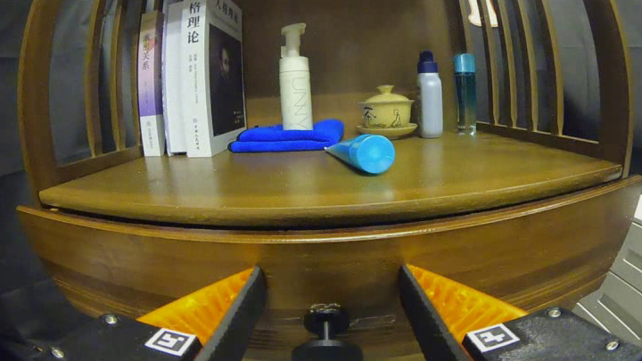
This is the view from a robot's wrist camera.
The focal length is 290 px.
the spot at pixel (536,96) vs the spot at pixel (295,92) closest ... spot at pixel (536,96)
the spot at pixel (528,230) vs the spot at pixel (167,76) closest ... spot at pixel (528,230)
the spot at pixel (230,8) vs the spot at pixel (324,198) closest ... spot at pixel (324,198)
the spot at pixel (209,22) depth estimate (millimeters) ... 300
